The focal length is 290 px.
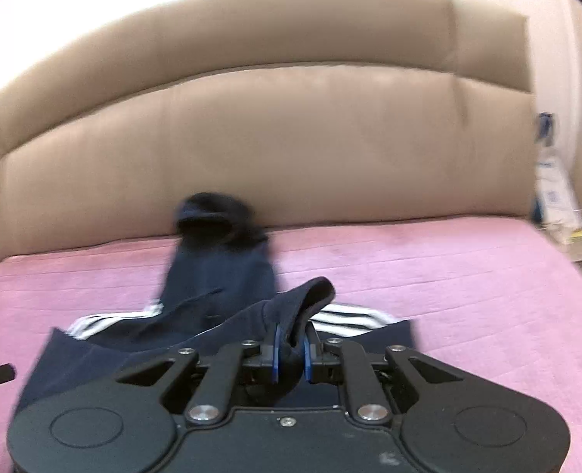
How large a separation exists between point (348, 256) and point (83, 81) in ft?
2.38

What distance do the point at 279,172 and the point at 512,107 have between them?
625 millimetres

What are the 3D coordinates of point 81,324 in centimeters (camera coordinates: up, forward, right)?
(-13.6, 35.9, -34.2)

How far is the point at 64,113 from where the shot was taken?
512mm

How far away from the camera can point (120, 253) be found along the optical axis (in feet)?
1.83

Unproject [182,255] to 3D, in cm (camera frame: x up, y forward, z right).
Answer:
(-3.1, 47.6, -19.0)

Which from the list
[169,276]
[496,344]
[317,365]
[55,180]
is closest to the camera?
[317,365]

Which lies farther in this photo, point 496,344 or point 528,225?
point 528,225

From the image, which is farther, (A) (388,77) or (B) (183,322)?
(A) (388,77)

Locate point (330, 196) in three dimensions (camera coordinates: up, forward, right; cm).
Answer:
(8.1, 57.3, 8.0)

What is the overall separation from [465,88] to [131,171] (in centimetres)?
77.1

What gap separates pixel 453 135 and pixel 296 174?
36.9 cm

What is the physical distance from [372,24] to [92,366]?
0.76 metres

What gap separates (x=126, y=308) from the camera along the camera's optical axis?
1.324 ft

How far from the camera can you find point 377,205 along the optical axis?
583 mm

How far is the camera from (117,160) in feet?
1.72

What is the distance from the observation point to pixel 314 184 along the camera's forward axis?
56.1cm

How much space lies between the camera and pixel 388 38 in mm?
492

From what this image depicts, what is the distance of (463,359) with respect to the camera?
0.28m

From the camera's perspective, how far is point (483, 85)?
51.1 centimetres

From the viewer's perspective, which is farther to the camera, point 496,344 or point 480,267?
point 480,267

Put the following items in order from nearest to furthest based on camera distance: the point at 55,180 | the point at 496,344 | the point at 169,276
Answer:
the point at 496,344 → the point at 169,276 → the point at 55,180

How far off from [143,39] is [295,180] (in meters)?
0.47
